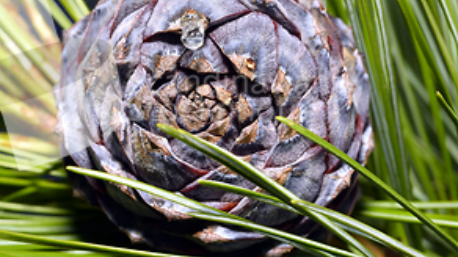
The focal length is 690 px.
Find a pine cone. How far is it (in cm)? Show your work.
Location: (215, 96)
Edge pixels: (58, 90), (366, 105)
Span in the image = sqrt((366 - 58)^2 + (105 - 90)^2) = 308 px
Real span ≈ 5.0 cm
Depth = focal length * real span / span in the image = 690 * 5.0 / 308 = 11.2 cm
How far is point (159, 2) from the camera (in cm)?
11.4
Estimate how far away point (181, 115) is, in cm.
11.3
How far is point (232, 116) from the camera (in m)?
0.112
